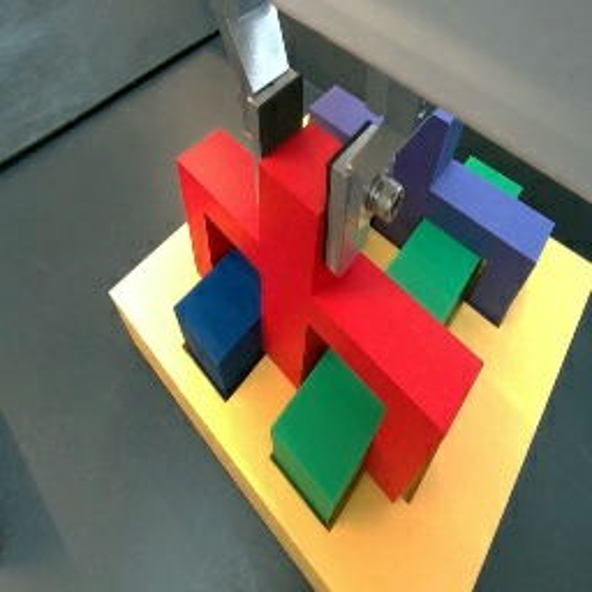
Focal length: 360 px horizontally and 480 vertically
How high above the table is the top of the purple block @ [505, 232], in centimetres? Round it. Its top is 10 centimeters up.
